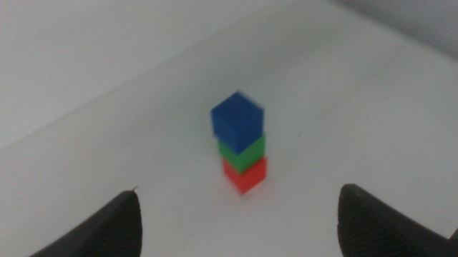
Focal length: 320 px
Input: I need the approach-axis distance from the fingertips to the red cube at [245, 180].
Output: That'd be 31.9 cm.
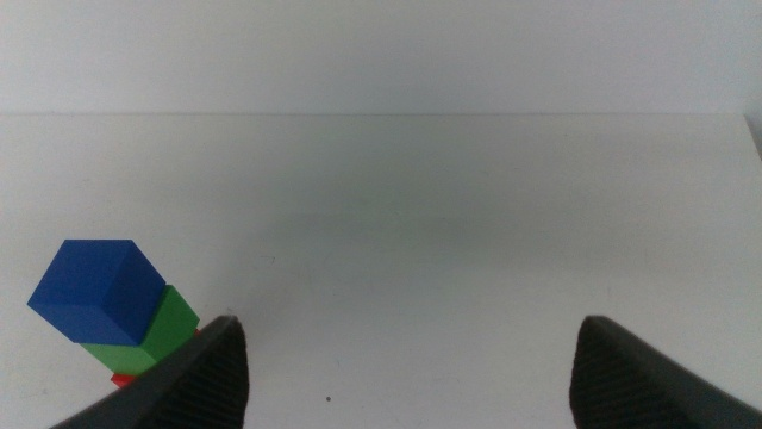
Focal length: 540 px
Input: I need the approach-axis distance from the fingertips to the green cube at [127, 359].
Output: That'd be 21.5 cm.
